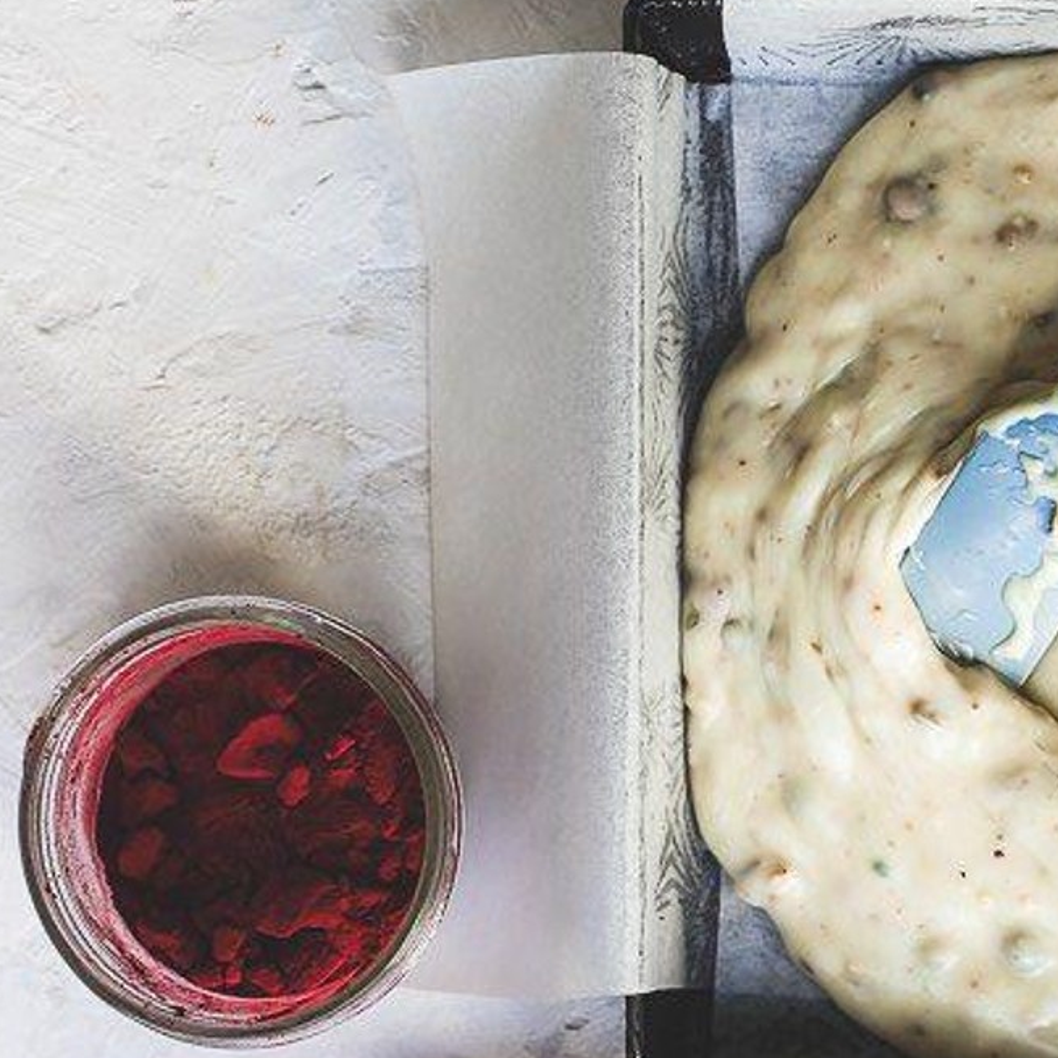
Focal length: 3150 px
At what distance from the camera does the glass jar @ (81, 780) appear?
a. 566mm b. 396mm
a. 566mm
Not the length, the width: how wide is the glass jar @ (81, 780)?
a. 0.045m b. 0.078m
b. 0.078m
